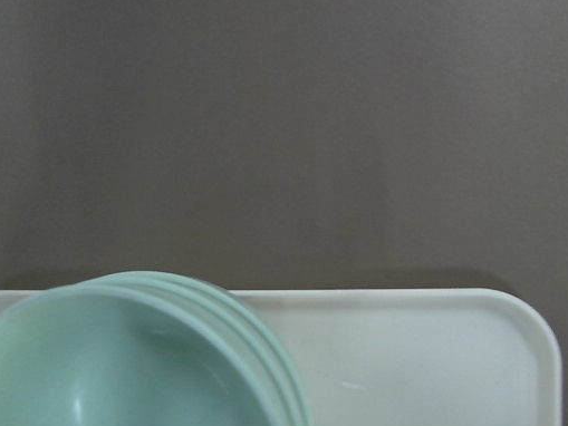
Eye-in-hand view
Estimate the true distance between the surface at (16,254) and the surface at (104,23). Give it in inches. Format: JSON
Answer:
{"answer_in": 5.2}
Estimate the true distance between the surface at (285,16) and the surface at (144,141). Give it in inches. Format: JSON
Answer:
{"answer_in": 3.7}
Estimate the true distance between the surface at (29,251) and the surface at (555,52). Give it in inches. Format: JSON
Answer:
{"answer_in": 10.9}
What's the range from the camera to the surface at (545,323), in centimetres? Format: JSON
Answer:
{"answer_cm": 22.7}
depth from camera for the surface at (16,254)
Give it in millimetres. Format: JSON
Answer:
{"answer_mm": 277}
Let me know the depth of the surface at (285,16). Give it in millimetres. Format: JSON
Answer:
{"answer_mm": 254}
